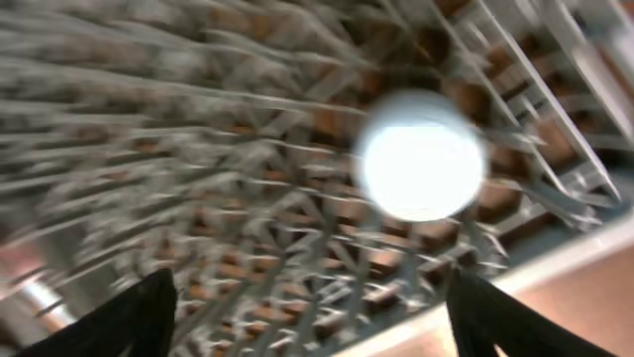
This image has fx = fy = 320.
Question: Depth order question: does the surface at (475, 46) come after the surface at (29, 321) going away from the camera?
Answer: No.

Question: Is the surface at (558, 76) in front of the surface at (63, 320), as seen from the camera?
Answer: Yes.

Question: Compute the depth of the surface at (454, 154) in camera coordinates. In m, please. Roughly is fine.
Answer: 0.15 m.

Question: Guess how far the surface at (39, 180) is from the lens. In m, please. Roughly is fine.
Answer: 0.37 m.

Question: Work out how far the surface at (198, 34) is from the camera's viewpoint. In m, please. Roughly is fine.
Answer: 0.29 m.

